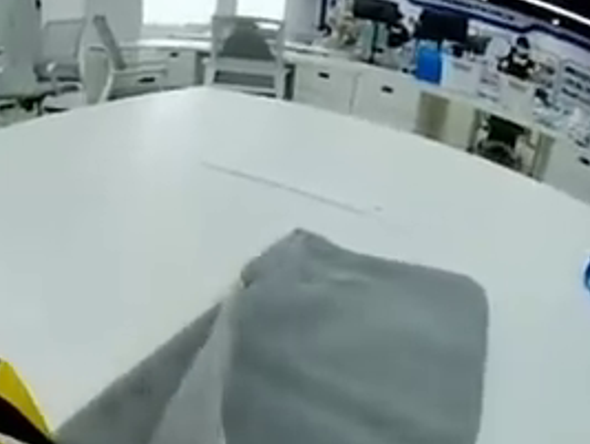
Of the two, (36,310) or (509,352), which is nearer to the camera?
(36,310)

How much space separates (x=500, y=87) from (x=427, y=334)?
3.236 metres

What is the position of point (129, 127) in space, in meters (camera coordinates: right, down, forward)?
(-0.287, -0.181, 0.798)

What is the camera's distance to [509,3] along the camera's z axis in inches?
223.62

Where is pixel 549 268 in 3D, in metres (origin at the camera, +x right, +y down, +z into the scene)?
(0.321, 0.037, 0.524)

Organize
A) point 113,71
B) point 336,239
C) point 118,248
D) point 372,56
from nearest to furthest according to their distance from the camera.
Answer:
point 118,248, point 336,239, point 113,71, point 372,56

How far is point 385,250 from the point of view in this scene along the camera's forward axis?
0.459m

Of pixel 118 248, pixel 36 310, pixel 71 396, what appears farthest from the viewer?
pixel 118 248

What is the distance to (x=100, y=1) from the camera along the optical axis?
3.666 meters

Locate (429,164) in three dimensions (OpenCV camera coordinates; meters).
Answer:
(0.253, -0.114, 0.847)

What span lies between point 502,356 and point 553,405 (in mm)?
57

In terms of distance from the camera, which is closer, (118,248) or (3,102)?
(118,248)

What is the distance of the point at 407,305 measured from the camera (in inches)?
12.92

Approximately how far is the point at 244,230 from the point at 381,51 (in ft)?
18.428

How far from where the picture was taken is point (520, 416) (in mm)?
272

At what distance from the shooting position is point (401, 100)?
2.637m

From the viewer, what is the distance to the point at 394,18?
5.404 m

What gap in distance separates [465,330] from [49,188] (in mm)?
454

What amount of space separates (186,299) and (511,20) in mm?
7067

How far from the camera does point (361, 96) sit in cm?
270.3

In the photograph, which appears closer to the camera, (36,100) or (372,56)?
(36,100)

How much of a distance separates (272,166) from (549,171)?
2284 mm

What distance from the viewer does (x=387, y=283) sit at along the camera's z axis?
1.158 feet
